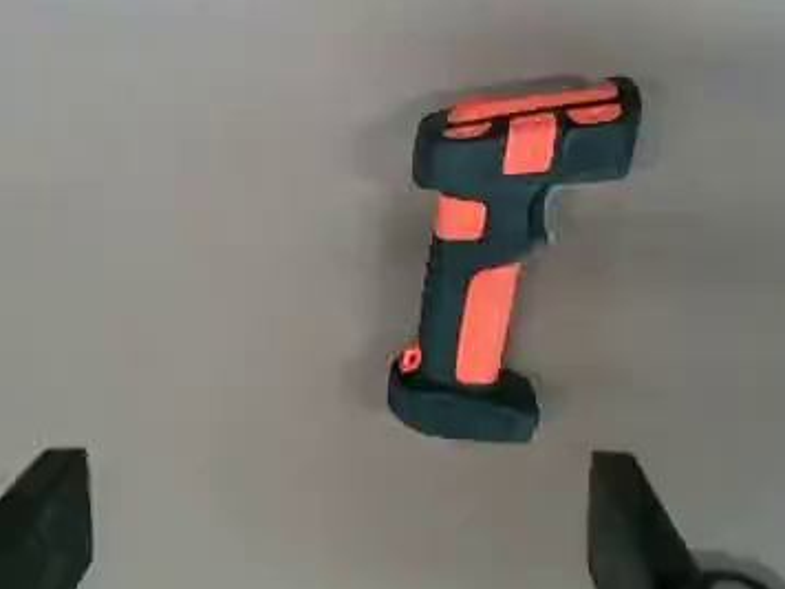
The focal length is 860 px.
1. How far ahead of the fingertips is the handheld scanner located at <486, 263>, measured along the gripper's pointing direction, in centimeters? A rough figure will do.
26 centimeters
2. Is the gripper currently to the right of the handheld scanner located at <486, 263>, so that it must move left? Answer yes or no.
No
